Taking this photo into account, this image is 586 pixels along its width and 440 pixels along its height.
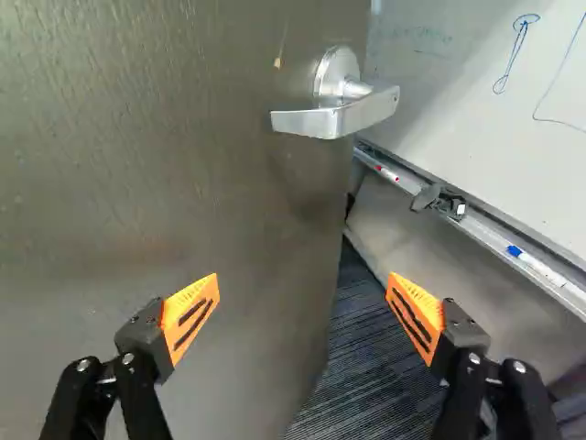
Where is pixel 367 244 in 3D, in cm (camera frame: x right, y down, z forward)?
(40.8, 9.2, 134.2)

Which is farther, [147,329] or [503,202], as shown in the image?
[503,202]

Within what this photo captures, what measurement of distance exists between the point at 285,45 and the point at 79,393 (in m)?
0.27

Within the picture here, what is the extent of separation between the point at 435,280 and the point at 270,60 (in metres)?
1.00

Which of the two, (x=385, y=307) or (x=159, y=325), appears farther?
(x=385, y=307)

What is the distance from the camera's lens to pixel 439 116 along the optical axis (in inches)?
25.50

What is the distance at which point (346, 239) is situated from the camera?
150.4 cm

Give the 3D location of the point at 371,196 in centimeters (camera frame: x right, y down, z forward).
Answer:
(41.0, -19.2, 127.8)

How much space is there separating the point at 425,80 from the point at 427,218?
502 millimetres

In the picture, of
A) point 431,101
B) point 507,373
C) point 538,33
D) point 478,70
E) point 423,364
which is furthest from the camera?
point 423,364

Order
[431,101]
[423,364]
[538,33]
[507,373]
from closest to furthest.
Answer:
[507,373]
[538,33]
[431,101]
[423,364]

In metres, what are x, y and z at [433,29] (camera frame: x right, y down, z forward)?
(0.373, -0.563, 0.598)

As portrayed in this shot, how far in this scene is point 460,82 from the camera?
568 mm

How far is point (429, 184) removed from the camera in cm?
72.8

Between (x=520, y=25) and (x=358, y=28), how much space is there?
1.499ft

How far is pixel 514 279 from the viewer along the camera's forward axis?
2.083 feet

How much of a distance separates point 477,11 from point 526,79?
0.21m

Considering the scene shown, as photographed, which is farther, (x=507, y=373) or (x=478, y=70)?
(x=478, y=70)

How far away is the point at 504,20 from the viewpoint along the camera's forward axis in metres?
0.44

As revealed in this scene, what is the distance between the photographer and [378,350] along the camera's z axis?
0.95m

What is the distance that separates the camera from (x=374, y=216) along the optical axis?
1266mm

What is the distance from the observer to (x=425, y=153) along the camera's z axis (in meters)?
0.72

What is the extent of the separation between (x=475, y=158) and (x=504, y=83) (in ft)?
0.56
